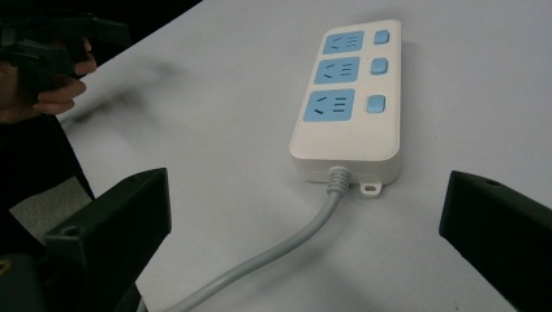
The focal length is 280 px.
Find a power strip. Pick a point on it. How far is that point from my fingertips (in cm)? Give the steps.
Where the fingertips would meet: pixel (297, 172), depth ~ 11.2 cm
Power strip: pixel (345, 137), depth ~ 18.5 cm
Forward = object depth - fingertip depth = 18.5 - 11.2 = 7.3 cm
Right of the fingertips ~ 3.7 cm
Down from the fingertips ~ -1.9 cm
Straight-line distance = sqrt(forward**2 + right**2 + down**2) = sqrt(7.3**2 + 3.7**2 + (-1.9)**2) = 8.4 cm
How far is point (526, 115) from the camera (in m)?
0.184
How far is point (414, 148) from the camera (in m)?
0.197
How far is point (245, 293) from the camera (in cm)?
17.1
